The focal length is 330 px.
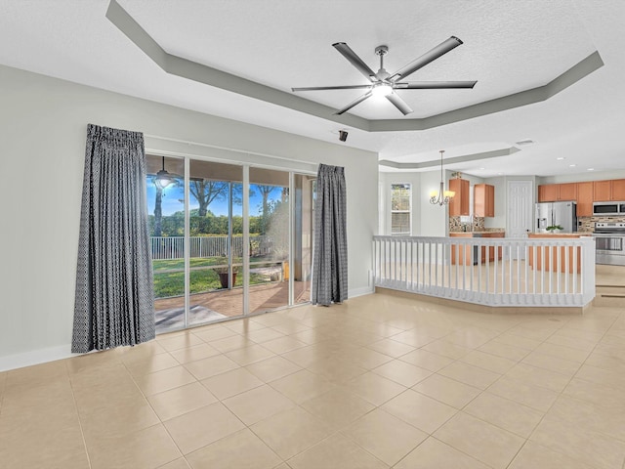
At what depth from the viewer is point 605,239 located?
8.31 meters

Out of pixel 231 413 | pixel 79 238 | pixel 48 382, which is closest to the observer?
pixel 231 413

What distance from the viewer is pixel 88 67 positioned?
295 centimetres

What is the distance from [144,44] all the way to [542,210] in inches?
415

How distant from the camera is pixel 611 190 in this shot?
28.4 ft

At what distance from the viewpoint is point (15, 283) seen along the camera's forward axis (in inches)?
116

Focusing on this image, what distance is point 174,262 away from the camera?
13.1ft

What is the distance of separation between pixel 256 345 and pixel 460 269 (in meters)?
6.63

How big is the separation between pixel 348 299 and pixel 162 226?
127 inches

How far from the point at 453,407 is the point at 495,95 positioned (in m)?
3.68

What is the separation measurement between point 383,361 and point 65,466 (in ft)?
7.88

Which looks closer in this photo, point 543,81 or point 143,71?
point 143,71

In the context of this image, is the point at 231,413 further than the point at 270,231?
No

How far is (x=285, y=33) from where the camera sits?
2.74 meters

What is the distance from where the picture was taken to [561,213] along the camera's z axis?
9094 millimetres

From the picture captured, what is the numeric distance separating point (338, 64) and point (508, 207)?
29.3ft

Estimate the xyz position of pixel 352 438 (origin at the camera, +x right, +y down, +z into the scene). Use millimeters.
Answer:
(239, 1231, 1968)

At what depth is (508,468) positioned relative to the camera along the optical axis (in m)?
1.70

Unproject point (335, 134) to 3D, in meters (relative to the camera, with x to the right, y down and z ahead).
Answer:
(0.36, -1.55, 5.04)

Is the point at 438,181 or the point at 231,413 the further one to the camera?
the point at 438,181

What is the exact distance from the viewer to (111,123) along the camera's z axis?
3.46m

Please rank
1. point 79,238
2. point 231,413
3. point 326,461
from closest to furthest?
point 326,461, point 231,413, point 79,238

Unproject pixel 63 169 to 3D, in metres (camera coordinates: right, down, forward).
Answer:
(-2.44, -0.64, 3.20)
